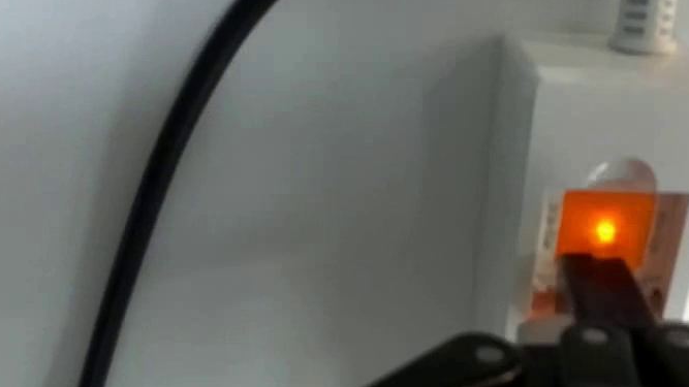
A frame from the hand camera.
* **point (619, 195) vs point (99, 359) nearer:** point (619, 195)
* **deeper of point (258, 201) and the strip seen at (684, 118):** point (258, 201)
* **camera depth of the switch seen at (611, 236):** 16.6 centimeters
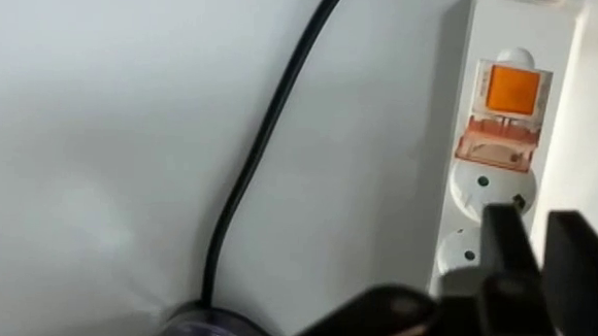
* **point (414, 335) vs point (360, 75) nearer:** point (414, 335)
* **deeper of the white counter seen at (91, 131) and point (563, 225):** the white counter seen at (91, 131)
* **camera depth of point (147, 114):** 45.1 centimeters
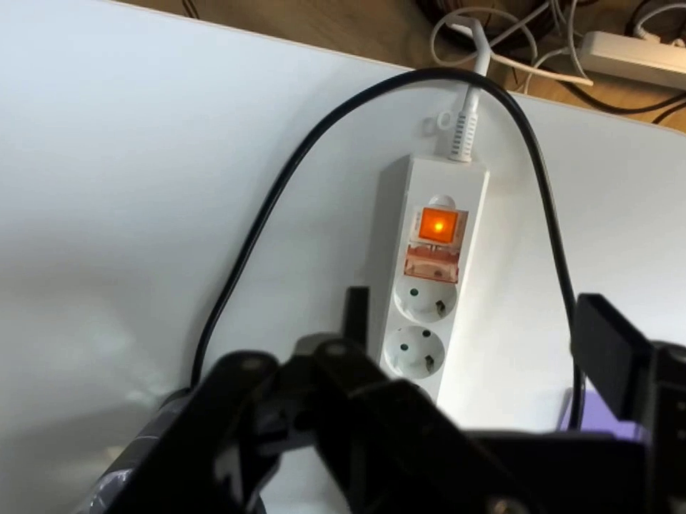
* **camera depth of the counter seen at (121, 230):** 39.8 centimeters
